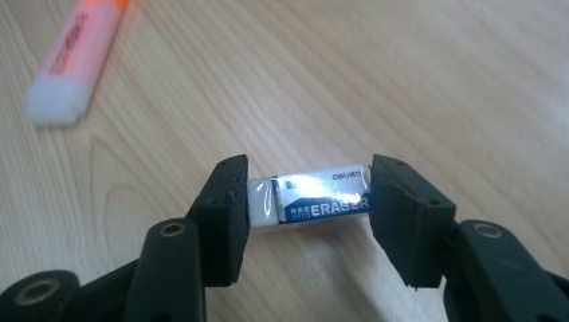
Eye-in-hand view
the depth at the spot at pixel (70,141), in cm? It's 13.8 cm away.
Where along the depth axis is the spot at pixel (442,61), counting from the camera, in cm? Its depth is about 16.1 cm.
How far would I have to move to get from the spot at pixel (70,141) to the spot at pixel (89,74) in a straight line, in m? Looks like 0.036 m.
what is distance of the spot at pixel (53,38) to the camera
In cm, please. Approximately 17.1 cm.
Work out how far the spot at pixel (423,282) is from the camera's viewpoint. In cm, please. Roughly 7.3 cm.
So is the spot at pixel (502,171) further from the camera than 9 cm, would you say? Yep
